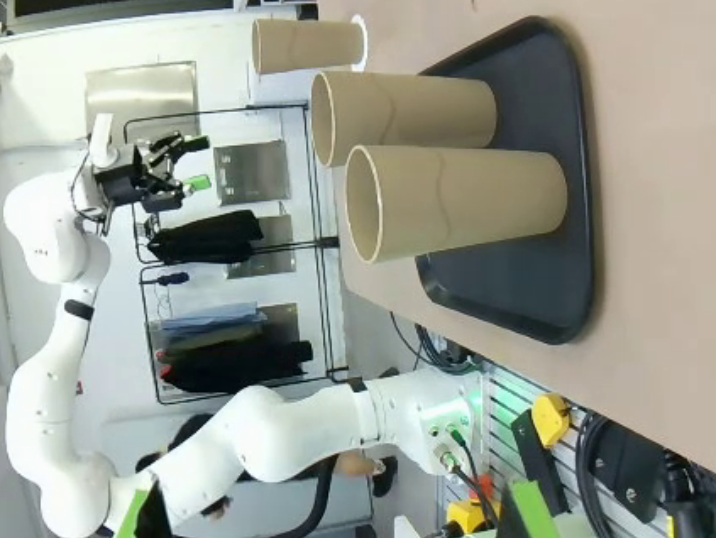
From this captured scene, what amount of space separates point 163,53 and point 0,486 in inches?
125.14

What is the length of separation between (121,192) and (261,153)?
344.6cm

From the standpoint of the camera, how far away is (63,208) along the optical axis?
2.677ft

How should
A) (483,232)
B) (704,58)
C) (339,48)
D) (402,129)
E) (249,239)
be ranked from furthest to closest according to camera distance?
(249,239) → (339,48) → (402,129) → (483,232) → (704,58)

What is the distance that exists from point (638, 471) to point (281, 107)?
4.02 m

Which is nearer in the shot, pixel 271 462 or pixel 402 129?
pixel 402 129

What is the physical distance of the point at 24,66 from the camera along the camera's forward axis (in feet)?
12.85

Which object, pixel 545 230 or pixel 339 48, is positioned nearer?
pixel 545 230

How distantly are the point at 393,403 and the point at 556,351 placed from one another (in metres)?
0.49

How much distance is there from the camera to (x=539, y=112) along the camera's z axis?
1.582 ft

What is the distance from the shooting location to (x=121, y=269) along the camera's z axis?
4.05m

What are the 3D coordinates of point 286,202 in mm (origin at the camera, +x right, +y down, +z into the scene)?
(-490, -468, 4241)

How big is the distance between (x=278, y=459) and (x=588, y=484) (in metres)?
0.46

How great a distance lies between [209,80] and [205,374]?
2069 mm

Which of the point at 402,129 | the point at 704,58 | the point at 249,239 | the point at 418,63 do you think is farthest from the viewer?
the point at 249,239

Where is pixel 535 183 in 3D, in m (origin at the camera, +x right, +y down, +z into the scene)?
(0.135, -0.066, 0.451)

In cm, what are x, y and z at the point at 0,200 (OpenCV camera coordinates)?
(-252.7, -54.0, 385.3)

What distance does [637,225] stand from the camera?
38.7 centimetres

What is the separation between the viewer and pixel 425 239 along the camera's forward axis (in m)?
0.43

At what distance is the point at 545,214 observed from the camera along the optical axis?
1.509 feet

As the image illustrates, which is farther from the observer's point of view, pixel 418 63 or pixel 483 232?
pixel 418 63

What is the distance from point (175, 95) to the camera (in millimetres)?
4097

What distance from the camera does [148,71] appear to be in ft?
13.34
